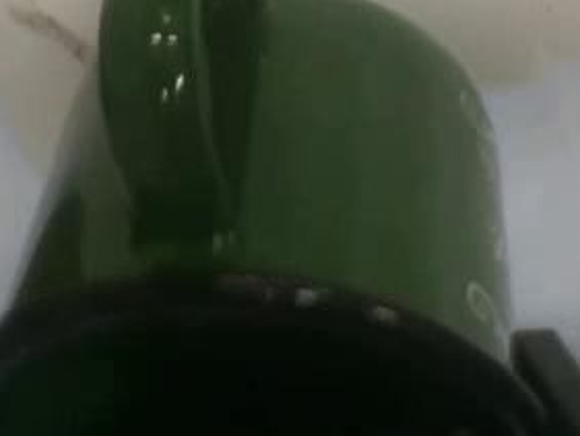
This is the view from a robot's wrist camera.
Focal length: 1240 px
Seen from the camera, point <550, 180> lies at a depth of 9.6 in.
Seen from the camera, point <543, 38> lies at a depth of 9.3 in.
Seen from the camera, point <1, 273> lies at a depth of 10.7 in.
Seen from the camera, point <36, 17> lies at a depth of 10.0 in.
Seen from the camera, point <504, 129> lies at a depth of 9.6 in.
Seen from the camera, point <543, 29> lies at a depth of 9.3 in.
